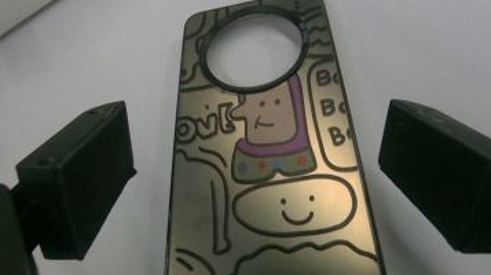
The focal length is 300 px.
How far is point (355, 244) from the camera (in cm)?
10.2
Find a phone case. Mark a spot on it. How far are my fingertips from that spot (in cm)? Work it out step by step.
Where the fingertips would meet: pixel (258, 145), depth ≈ 11.2 cm
Phone case: pixel (270, 219), depth ≈ 11.2 cm
Forward = object depth − fingertip depth = 11.2 − 11.2 = 0.0 cm
Right of the fingertips ≈ 0.5 cm
Down from the fingertips ≈ 2.8 cm
Distance = √(forward² + right² + down²) = √(0.0² + 0.5² + 2.8²) = 2.8 cm
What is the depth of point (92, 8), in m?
0.220
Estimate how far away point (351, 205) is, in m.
0.108
